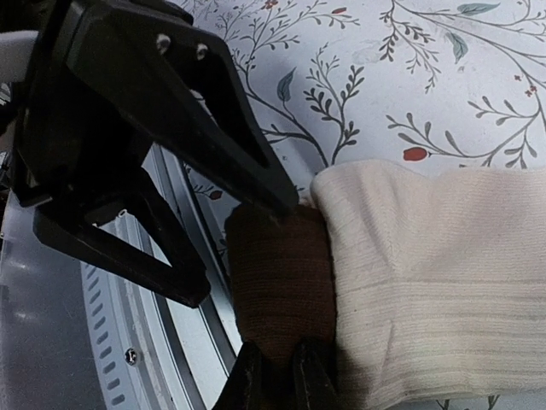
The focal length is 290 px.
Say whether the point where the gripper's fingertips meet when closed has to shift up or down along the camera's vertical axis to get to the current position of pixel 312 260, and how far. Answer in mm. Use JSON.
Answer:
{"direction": "up", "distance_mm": 33}

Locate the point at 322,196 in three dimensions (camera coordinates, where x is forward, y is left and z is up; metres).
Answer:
(0.110, -0.018, 0.002)

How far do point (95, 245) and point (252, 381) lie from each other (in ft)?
0.245

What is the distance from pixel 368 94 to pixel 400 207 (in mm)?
67

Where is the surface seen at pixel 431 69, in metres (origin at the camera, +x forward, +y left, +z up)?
(0.123, -0.080, 0.068)

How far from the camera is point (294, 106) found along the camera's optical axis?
15.5cm

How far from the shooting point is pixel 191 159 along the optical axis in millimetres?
73

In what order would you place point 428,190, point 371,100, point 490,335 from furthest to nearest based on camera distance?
point 371,100 → point 428,190 → point 490,335

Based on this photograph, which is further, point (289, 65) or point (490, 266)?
point (289, 65)

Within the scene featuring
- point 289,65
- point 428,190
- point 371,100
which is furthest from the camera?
point 289,65

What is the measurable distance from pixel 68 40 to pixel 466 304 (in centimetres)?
14.1

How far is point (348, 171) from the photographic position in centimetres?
11.1

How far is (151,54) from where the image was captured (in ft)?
0.202

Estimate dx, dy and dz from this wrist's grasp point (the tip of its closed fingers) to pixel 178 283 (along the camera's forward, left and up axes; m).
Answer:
(0.015, 0.039, 0.021)

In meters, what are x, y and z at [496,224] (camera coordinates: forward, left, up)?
(0.081, -0.077, -0.007)

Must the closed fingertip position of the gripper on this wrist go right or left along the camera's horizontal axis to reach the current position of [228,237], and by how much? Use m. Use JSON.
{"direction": "left", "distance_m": 0.019}

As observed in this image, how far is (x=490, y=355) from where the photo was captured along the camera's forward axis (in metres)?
0.068

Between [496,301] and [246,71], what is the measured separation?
0.197 m

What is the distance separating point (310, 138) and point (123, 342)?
16.2cm

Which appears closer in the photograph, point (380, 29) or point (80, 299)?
point (380, 29)

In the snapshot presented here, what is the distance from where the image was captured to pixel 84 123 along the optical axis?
8.3cm

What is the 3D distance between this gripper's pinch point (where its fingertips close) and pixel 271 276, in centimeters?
2.8

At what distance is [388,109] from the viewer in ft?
0.417

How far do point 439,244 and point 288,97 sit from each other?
0.115 metres

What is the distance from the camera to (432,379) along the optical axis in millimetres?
74

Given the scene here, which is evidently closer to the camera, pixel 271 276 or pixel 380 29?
pixel 271 276

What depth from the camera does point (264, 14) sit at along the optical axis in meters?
0.217
